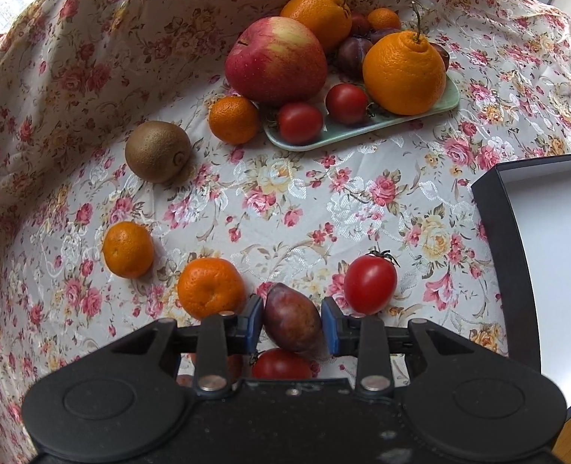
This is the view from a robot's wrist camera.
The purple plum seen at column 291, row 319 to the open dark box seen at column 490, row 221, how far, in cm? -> 16.0 cm
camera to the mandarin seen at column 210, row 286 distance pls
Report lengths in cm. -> 16.2 cm
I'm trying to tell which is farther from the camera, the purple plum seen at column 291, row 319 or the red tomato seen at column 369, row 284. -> The red tomato
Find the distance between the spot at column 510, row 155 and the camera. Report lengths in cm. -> 18.8 cm
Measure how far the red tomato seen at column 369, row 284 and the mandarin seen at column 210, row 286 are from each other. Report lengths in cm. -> 9.4 cm
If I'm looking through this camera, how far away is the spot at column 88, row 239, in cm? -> 21.9 cm
